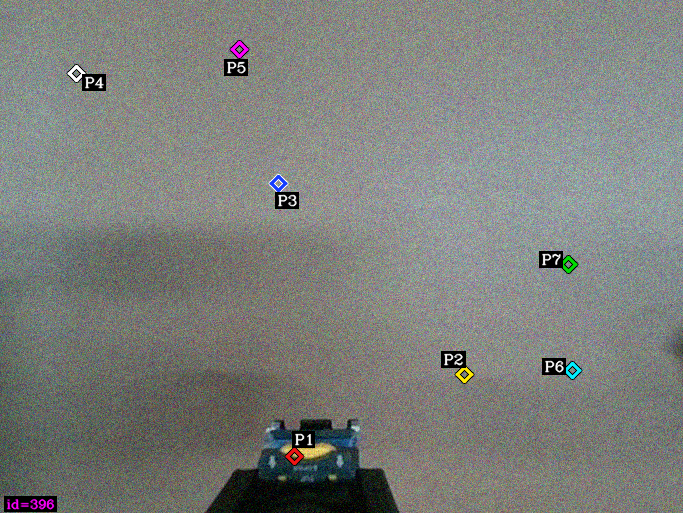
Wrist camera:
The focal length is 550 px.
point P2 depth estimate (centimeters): 27.2
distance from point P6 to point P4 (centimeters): 27.9
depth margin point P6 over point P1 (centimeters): 12.7
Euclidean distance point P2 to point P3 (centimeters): 13.2
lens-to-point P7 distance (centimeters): 26.9
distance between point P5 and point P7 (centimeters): 18.8
